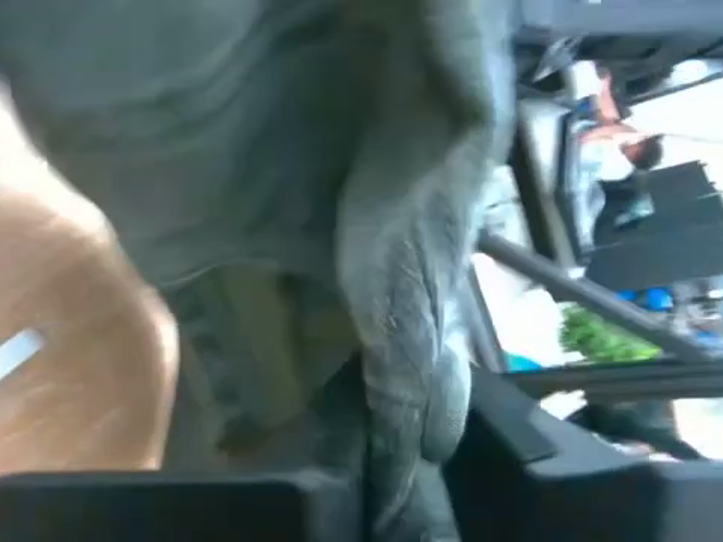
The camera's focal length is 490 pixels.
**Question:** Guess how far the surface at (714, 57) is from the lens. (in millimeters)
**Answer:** 429

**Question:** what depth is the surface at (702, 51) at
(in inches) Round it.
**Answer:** 17

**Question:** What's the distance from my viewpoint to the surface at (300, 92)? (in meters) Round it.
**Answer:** 0.12

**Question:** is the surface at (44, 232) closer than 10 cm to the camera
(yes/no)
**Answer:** no

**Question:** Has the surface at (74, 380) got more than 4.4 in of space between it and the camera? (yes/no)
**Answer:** yes

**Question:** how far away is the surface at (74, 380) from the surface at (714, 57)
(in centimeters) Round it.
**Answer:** 54

